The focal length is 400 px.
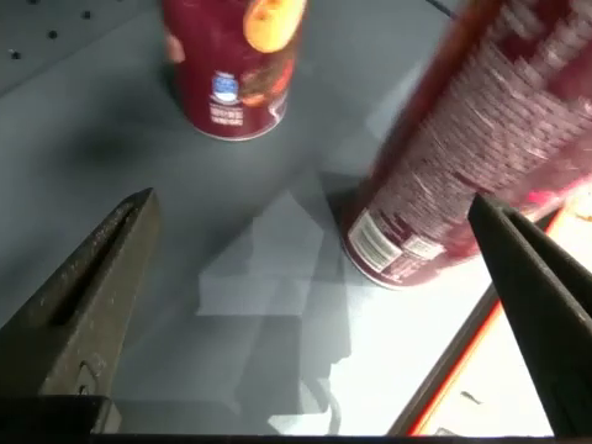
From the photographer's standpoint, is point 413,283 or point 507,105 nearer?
point 507,105

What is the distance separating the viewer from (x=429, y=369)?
213 millimetres

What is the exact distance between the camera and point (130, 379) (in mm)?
187

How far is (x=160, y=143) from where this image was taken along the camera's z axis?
0.229 m

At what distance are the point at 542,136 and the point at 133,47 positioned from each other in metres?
0.238

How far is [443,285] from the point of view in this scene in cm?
23.6

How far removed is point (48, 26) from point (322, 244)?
210 mm

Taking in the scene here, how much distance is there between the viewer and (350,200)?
24.6 centimetres

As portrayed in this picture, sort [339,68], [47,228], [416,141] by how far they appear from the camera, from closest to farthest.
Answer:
[416,141], [47,228], [339,68]

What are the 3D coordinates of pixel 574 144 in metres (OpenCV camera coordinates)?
(0.073, -0.020, 0.107)

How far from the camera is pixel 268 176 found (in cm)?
23.9

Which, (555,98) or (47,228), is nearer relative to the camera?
(555,98)

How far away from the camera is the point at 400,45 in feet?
1.015

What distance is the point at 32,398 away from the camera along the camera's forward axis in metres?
0.062

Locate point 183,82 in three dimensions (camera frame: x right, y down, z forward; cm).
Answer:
(-6.0, -7.5, 21.3)

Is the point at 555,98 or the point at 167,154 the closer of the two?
the point at 555,98

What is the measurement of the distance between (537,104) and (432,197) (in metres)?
0.052

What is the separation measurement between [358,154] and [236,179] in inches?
3.24

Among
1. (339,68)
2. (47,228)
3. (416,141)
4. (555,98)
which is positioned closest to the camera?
(555,98)

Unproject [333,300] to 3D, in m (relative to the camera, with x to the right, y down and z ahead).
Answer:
(0.021, 0.043, 0.223)

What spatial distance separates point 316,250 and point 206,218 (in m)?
0.064

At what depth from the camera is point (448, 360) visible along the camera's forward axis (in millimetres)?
215

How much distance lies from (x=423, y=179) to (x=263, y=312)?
10.9 cm
